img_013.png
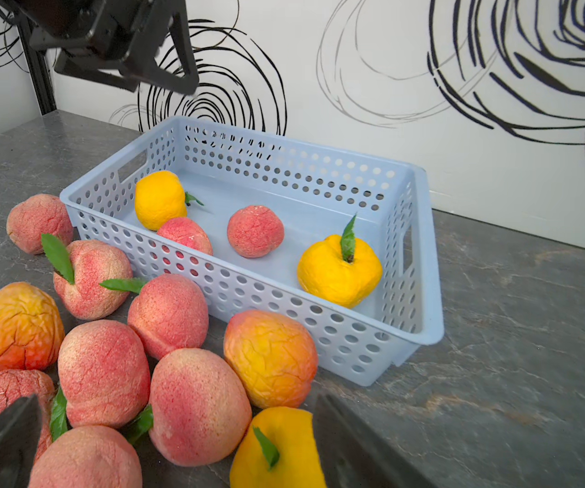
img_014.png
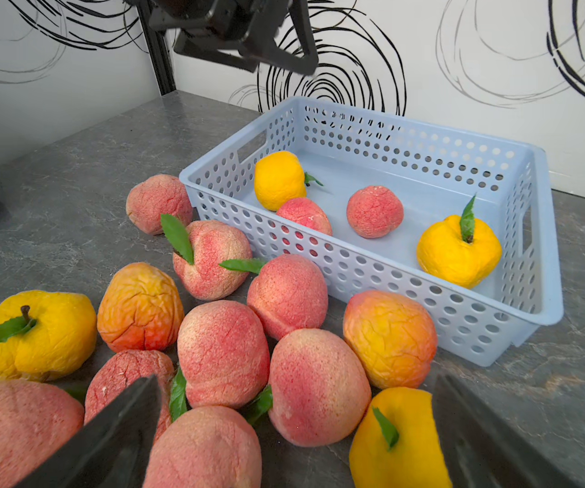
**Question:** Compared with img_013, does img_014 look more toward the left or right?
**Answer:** left

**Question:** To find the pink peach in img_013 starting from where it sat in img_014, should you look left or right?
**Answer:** left

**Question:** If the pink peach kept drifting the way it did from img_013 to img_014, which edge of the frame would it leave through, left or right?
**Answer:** right

